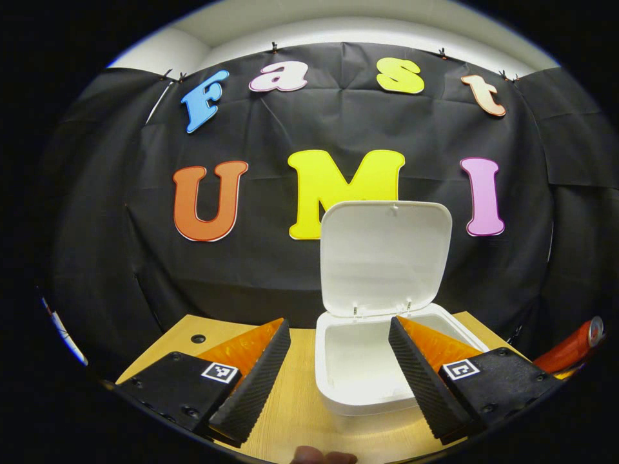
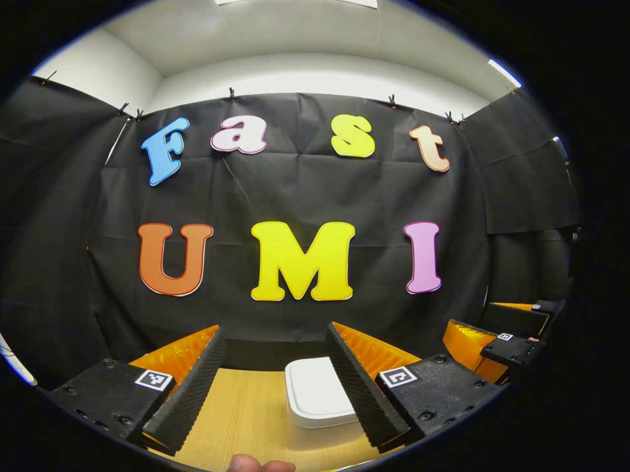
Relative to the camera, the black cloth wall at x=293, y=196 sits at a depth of 684 millimeters.
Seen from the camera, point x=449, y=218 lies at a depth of 731 millimeters.
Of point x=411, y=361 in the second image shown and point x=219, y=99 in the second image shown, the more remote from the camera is point x=219, y=99 in the second image shown.
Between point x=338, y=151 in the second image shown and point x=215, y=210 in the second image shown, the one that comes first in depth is point x=215, y=210 in the second image shown.
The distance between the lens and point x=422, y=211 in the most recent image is 727 millimeters.
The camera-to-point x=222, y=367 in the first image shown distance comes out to 66 millimeters.
